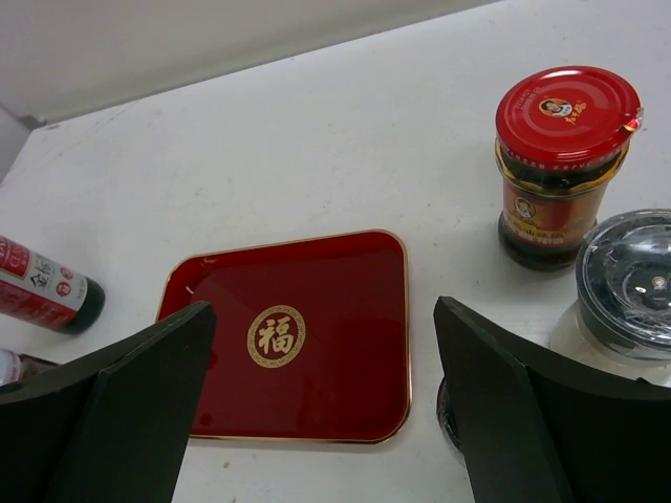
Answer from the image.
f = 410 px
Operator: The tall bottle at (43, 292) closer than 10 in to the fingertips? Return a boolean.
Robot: false
